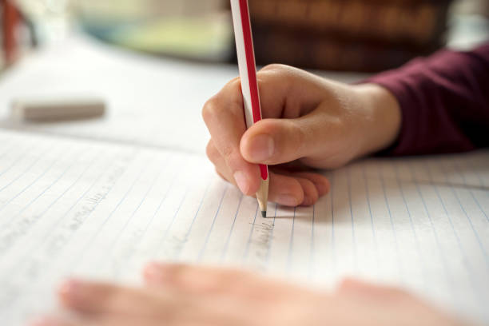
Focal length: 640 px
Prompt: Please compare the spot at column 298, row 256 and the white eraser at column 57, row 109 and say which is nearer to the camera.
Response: The spot at column 298, row 256.

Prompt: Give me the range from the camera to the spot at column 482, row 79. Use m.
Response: Approx. 0.350 m.

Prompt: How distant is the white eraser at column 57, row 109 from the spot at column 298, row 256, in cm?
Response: Approx. 18.5 cm.

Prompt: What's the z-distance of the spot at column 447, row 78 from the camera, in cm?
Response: Approx. 34.8 cm.

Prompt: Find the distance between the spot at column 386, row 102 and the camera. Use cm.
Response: Approx. 32.5 cm.

